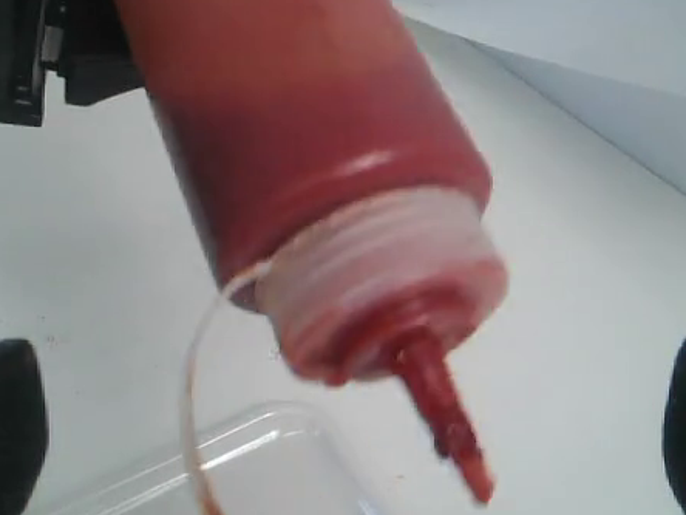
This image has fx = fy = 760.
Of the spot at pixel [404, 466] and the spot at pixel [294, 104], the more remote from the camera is the spot at pixel [404, 466].
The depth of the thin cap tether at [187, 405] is 44.5 cm.
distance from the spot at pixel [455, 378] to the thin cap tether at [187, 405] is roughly 15.8 cm
